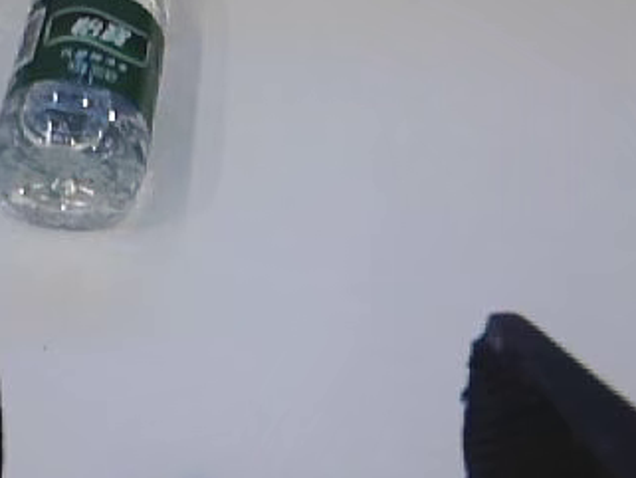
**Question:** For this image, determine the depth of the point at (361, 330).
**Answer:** About 38.7 cm.

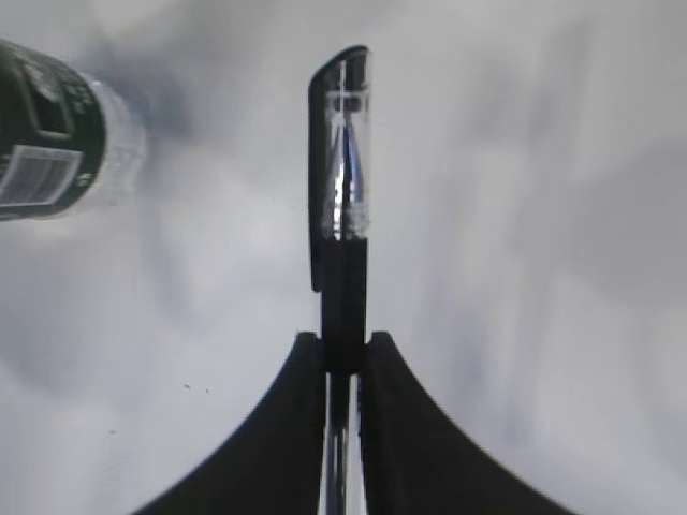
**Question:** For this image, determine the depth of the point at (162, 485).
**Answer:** About 23.5 cm.

